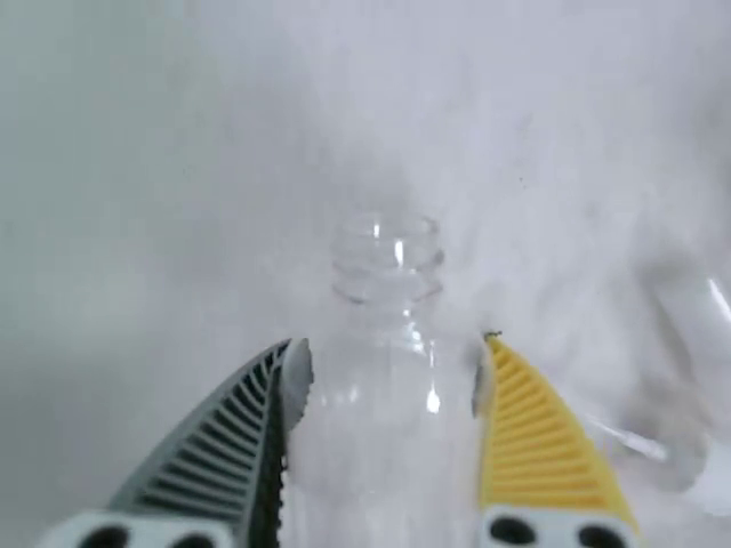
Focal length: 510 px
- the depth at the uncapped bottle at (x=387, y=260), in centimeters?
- roughly 14.9 centimeters
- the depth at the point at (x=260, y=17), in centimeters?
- roughly 15.8 centimeters
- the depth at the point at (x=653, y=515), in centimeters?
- roughly 16.2 centimeters
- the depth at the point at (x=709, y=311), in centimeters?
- roughly 15.6 centimeters
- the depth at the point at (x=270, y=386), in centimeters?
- roughly 10.9 centimeters
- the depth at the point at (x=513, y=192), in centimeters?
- roughly 15.8 centimeters
